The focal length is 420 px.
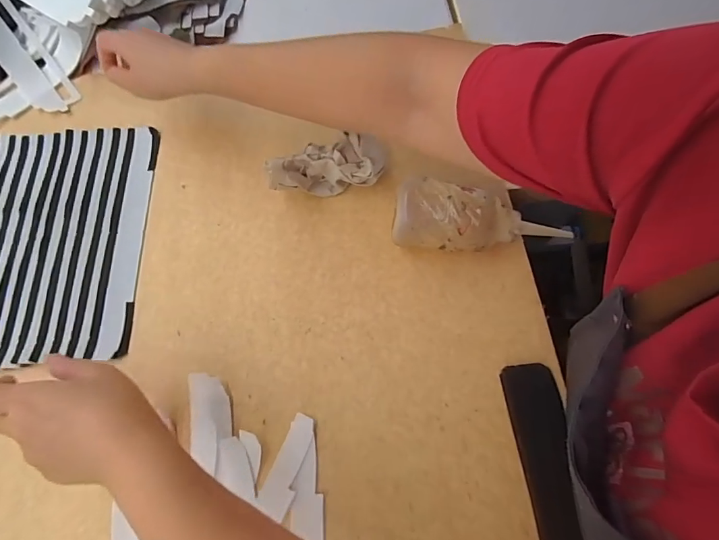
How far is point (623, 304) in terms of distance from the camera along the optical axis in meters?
0.258

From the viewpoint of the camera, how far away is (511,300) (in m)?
0.389

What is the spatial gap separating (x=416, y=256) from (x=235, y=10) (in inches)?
16.17

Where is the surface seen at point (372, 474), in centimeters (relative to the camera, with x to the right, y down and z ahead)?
(1.1, 17.1, 34.9)

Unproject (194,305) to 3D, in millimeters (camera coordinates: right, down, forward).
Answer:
(-160, 34, 406)

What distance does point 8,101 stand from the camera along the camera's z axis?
1.591ft

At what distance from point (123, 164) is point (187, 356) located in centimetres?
23.3

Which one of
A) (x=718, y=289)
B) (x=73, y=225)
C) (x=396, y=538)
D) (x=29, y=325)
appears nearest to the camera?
(x=718, y=289)

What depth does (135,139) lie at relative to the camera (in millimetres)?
473

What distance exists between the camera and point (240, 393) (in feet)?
1.234

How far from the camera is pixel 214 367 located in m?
0.384

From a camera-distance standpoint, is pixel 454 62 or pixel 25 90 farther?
pixel 25 90

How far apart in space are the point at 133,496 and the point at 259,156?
33.2 cm

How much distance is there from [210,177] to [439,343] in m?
0.299

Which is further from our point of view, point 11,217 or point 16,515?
point 11,217

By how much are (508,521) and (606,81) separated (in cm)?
32.0

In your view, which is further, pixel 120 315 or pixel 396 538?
pixel 120 315

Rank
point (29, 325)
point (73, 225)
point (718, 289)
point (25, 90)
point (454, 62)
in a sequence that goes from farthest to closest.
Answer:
1. point (25, 90)
2. point (73, 225)
3. point (29, 325)
4. point (454, 62)
5. point (718, 289)

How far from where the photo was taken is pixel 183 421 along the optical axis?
0.366m

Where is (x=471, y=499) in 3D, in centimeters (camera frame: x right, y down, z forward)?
(9.0, 18.4, 33.6)

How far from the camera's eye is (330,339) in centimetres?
38.9

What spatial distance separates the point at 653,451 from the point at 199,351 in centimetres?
35.5

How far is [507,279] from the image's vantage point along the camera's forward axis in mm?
396
